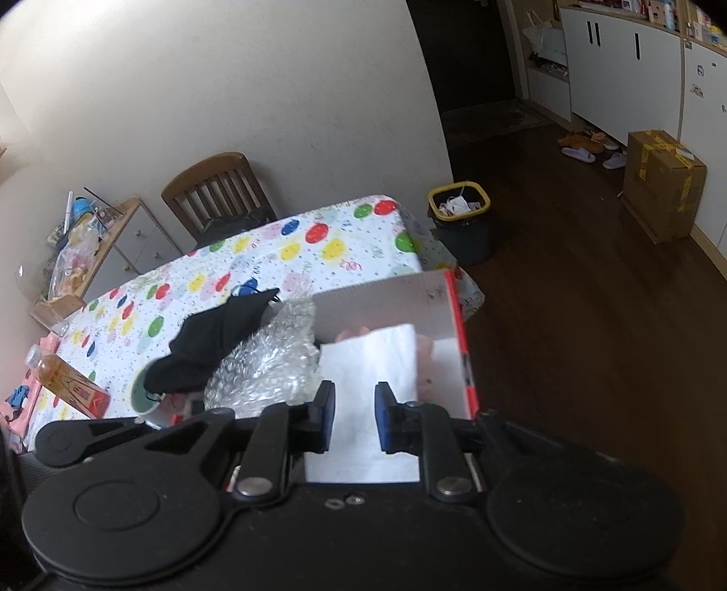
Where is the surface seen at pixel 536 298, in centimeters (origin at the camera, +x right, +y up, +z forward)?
(67.2, 4.1, 114.9)

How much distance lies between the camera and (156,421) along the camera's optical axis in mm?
353

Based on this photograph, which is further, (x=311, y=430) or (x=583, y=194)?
(x=583, y=194)

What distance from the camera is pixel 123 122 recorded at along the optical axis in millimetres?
919

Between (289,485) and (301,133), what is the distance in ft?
4.115

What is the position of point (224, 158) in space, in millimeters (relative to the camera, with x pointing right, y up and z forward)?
(-473, 538, 1058)

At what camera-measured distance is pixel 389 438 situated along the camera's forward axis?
4.03 inches

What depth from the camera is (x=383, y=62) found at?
924 millimetres

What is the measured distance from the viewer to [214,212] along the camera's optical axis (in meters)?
1.281

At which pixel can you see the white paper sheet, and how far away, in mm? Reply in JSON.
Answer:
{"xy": [373, 358], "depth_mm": 252}

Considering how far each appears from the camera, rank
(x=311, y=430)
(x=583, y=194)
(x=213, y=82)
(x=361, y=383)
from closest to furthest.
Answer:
(x=311, y=430) < (x=361, y=383) < (x=213, y=82) < (x=583, y=194)

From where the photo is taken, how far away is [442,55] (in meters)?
1.990

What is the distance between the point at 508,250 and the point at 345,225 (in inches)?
40.73

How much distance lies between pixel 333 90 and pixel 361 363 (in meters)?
1.089

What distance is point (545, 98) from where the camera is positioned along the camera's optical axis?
1.918m

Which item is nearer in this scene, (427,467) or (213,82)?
(427,467)

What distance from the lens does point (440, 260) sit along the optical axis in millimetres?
643

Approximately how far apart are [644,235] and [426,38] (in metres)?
2.005
